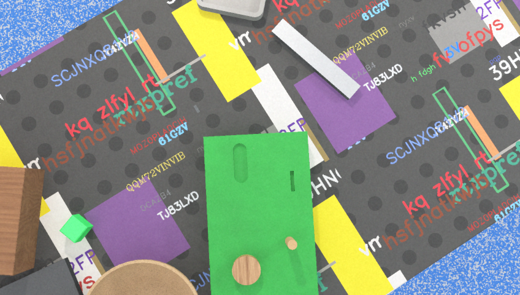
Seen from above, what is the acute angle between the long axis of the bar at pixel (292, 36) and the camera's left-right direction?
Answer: ~41°
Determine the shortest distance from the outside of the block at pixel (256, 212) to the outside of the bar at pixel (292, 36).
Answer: ~7.4 cm
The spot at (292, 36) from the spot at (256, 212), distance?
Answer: ~24.0 cm
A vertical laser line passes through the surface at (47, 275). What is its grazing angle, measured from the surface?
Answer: ~90°
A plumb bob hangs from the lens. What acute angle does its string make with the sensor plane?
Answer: ~85°
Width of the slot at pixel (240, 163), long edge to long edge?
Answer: ~1.7 cm
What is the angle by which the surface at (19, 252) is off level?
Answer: ~90°
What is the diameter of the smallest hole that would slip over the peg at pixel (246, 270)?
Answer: ~3.5 cm
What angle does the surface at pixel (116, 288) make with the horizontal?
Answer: ~45°
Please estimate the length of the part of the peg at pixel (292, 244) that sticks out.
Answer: ~3.6 cm
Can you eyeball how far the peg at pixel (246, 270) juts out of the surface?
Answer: ~1.1 cm
